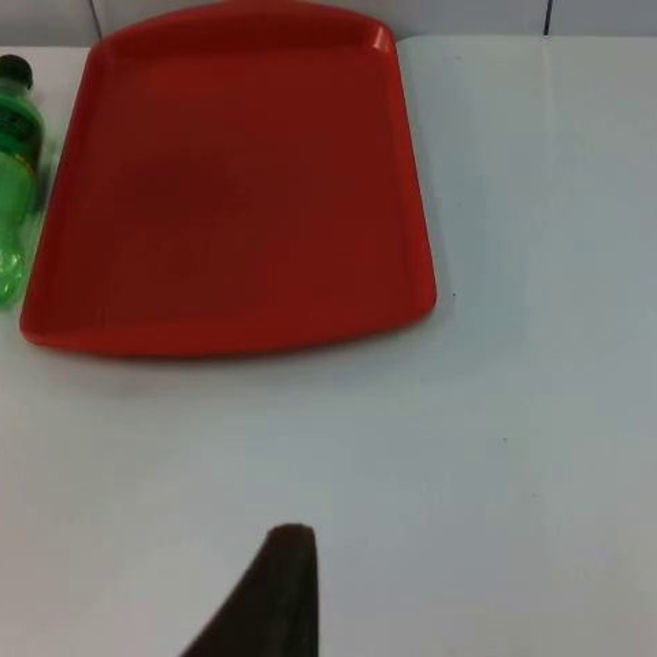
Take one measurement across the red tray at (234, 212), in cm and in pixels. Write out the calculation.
True size: about 25.6 cm
Edges: (52, 193), (413, 162)
Size in pixels = sqrt((413 - 52)^2 + (193 - 162)^2) = 362 px
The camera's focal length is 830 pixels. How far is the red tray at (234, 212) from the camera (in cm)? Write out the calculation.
Distance from the camera = focal length * true size / size in pixels = 830 * 25.6 / 362 = 58.7 cm
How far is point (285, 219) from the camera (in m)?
0.575
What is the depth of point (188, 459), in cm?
45.6
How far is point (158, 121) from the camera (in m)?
0.655
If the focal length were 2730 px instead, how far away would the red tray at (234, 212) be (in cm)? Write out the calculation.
Distance from the camera = focal length * true size / size in pixels = 2730 * 25.6 / 362 = 193.1 cm
